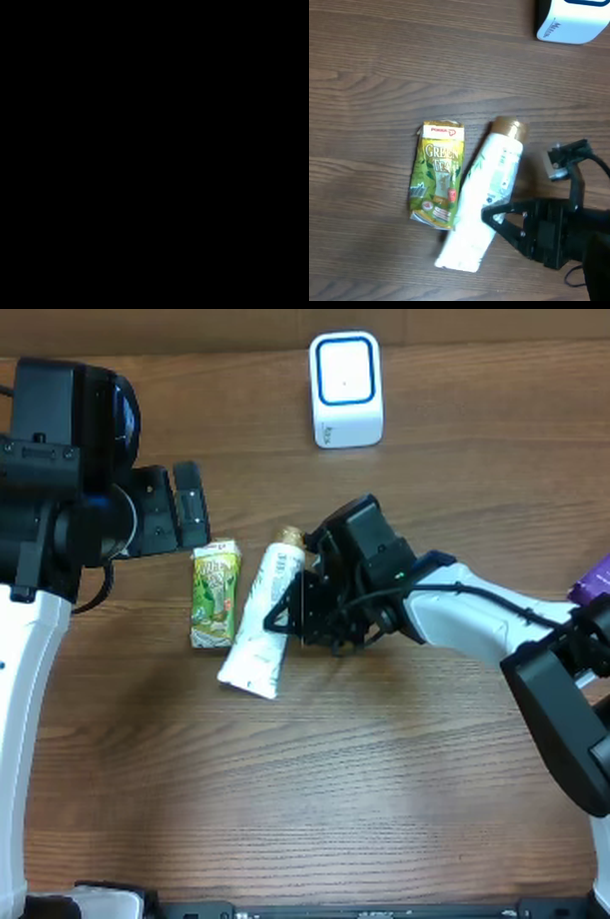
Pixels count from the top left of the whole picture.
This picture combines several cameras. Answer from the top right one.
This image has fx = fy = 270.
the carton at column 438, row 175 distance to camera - 33.9 cm
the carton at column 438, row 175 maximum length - 13.2 cm
